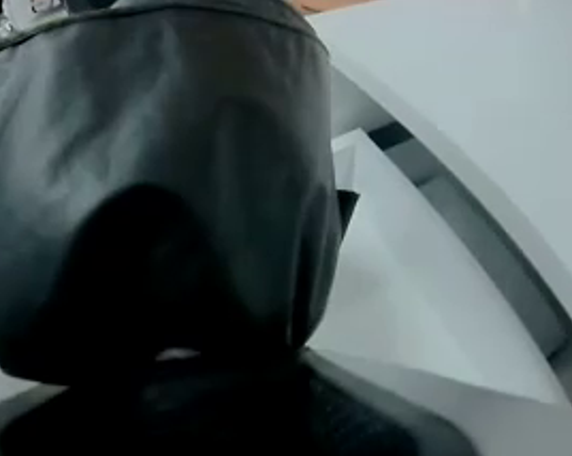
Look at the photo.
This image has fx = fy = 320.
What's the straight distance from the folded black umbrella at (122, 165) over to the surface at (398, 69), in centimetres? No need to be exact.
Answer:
approx. 19 centimetres
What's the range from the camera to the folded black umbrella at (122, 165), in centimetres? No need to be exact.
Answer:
approx. 6 centimetres
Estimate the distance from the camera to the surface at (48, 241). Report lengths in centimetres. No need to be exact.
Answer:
approx. 6 centimetres
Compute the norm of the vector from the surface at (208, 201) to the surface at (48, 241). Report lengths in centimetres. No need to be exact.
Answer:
approx. 4 centimetres
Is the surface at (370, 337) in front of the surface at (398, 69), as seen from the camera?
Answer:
nope
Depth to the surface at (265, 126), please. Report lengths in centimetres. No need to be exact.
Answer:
approx. 8 centimetres
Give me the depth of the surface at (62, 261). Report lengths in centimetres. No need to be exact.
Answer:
approx. 6 centimetres
